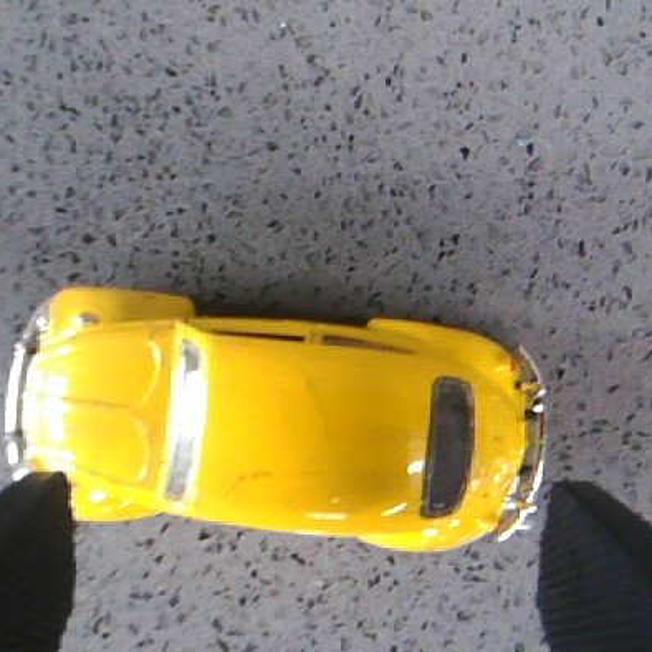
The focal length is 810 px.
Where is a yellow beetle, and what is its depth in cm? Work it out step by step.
Pixel: (389, 432)
Edge pixels: (6, 396), (542, 445)
Size in the image = √((542 − 6)² + (445 − 396)²) = 538 px
Real size ≈ 11.6 cm
Depth = focal length × real size / size in the image = 810 × 11.6 / 538 = 17.5 cm
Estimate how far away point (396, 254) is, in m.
0.19
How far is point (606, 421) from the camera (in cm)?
19.0
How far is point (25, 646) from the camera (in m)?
0.10
